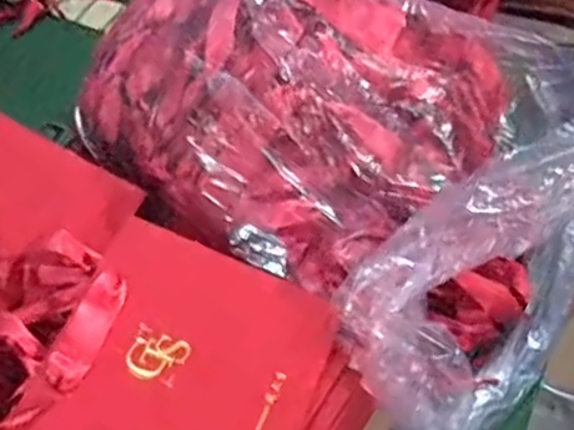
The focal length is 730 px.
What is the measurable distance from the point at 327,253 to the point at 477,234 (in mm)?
100

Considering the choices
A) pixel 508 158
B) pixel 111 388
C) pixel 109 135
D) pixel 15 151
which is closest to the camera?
pixel 111 388

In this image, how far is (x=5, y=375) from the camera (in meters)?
0.425

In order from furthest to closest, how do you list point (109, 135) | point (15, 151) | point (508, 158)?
point (109, 135), point (15, 151), point (508, 158)

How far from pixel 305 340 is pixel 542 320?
178 mm

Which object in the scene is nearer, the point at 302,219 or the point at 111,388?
the point at 111,388

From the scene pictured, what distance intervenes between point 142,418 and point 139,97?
23.2 centimetres

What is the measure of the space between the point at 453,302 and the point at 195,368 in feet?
0.596

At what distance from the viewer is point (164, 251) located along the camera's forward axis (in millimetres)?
427

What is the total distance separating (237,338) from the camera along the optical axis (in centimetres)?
41.2

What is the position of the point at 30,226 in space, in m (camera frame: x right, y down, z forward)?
(-0.157, 0.007, 0.467)

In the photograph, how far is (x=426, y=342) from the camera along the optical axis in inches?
16.35

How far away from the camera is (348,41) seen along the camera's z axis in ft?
1.635

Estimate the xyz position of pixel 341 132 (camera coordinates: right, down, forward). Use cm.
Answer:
(3.6, -5.4, 47.8)

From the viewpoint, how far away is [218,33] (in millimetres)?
497

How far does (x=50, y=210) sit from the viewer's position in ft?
1.554

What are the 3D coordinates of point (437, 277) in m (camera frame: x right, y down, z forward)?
(0.089, 0.037, 0.421)

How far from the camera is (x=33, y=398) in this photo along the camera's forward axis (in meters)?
0.383

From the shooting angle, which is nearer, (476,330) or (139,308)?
(139,308)

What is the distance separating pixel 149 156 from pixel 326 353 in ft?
0.635

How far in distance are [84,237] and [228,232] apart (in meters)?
0.090

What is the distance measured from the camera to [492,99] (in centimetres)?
53.9
